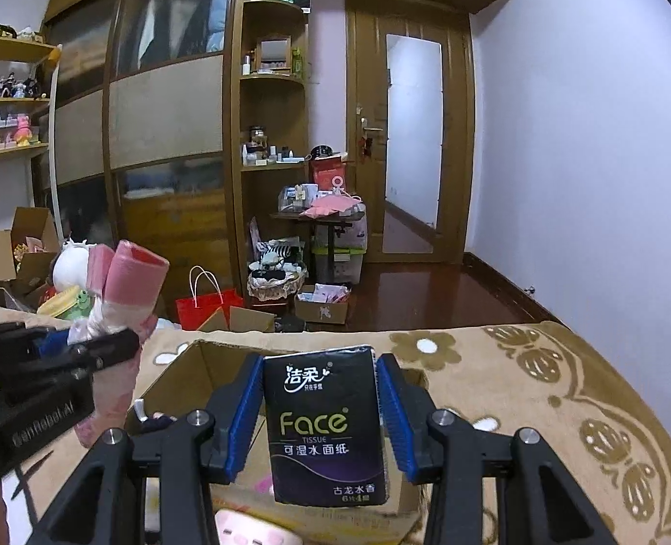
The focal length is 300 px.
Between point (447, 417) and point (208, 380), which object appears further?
point (208, 380)

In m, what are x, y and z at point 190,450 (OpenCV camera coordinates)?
(-0.035, 0.043, 0.058)

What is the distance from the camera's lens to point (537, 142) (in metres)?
1.269

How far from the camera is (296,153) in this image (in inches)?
58.57

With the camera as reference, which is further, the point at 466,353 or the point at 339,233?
the point at 339,233

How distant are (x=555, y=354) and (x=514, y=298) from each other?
1.353m

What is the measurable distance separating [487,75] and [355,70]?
3.070ft

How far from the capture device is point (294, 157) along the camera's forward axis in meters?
1.408

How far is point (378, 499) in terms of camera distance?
3.24 inches

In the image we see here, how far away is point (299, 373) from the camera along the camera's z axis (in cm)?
10.8

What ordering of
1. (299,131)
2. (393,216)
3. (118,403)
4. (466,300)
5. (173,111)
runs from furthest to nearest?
1. (393,216)
2. (466,300)
3. (299,131)
4. (173,111)
5. (118,403)

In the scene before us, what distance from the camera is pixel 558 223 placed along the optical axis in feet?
3.969

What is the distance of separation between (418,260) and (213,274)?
1.451 meters

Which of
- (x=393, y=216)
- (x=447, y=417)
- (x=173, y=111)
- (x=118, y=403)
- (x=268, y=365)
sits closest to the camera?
(x=447, y=417)

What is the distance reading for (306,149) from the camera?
1489mm

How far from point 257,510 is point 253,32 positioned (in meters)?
1.792

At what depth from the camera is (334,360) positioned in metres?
0.109

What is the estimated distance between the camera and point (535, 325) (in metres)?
0.525

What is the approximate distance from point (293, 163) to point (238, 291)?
0.684 meters

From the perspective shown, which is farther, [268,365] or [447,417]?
[268,365]

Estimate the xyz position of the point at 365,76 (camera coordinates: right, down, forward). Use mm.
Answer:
(207, -1274, 1649)

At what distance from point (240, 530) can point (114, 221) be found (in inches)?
63.24

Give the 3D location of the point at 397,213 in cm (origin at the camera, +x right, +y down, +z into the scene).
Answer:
(43.8, -41.5, 206.9)
